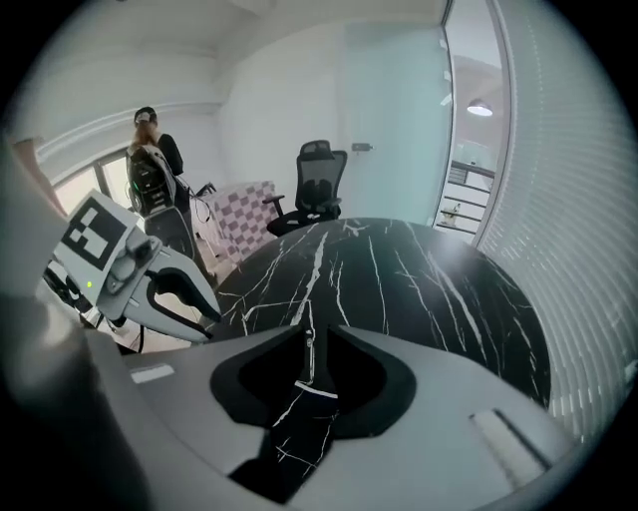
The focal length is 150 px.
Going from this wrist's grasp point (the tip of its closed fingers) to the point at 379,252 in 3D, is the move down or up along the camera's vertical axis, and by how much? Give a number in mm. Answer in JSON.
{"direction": "up", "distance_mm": 53}

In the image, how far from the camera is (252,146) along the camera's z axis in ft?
5.83

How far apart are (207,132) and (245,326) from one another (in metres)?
3.13

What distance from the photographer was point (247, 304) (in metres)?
0.29

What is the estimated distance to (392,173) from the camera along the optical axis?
1.31 meters

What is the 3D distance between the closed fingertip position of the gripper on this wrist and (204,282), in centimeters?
15.4

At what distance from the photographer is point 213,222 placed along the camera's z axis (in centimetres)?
106.6

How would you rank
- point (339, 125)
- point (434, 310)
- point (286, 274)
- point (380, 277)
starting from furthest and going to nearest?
1. point (339, 125)
2. point (286, 274)
3. point (380, 277)
4. point (434, 310)

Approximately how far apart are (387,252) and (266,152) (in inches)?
82.92

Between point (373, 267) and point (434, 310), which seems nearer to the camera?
point (434, 310)

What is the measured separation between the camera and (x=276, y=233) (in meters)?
1.20

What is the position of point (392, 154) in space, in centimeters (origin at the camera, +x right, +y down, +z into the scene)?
(71.6, -94.3, 120.8)

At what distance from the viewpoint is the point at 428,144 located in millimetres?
1014

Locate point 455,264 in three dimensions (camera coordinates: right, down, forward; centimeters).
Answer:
(37.1, 3.5, 32.2)

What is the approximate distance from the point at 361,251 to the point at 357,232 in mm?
111

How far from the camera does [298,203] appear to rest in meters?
1.55

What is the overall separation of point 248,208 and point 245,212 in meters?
0.04

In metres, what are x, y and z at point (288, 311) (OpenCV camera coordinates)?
(-0.057, 0.115, 0.275)

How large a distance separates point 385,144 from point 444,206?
1016mm

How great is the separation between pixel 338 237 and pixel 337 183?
1.01 meters

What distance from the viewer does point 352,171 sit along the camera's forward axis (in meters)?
1.46

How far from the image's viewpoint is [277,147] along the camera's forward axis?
5.416ft

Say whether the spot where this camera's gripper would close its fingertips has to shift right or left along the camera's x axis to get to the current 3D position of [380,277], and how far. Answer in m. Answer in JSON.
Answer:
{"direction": "right", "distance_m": 0.149}

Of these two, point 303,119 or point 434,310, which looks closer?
point 434,310

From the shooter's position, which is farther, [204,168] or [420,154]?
[204,168]

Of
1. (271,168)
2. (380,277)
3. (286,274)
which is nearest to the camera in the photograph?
(380,277)

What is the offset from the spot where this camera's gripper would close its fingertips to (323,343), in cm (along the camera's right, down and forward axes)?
(1.6, 9.5, 11.4)
